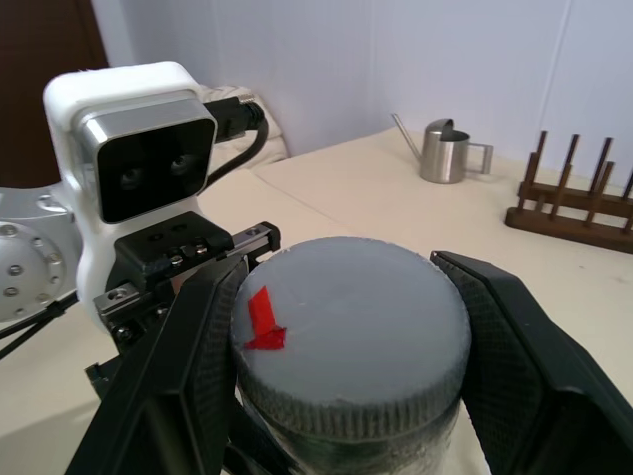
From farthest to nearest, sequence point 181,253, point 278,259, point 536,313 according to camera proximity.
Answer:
1. point 181,253
2. point 278,259
3. point 536,313

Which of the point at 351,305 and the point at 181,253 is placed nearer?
the point at 351,305

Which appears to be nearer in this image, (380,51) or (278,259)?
(278,259)

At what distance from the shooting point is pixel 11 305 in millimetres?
192

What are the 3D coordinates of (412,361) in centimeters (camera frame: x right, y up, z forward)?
(1.7, -2.2, 7.0)

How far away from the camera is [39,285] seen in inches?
7.67

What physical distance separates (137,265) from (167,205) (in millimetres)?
31

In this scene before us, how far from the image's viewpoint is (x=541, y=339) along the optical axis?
63 mm

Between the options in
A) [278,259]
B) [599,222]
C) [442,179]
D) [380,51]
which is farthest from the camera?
[380,51]

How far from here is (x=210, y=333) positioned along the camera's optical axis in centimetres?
6.9

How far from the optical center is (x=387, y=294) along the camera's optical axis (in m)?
0.082

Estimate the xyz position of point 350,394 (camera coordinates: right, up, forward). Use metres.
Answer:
(0.006, -0.026, 0.066)

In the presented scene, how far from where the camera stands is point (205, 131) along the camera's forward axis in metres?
0.135

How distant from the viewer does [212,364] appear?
68 millimetres

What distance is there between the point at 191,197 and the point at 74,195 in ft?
0.140

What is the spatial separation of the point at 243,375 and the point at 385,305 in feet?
0.101

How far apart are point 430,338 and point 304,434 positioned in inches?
1.12

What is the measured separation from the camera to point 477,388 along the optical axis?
76 millimetres

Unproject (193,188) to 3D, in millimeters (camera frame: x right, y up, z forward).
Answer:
(-50, 20, 158)

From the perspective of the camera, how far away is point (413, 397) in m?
0.066

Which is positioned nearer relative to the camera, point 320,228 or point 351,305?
point 351,305

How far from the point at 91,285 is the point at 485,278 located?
0.150 meters

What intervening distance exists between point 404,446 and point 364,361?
0.017 metres
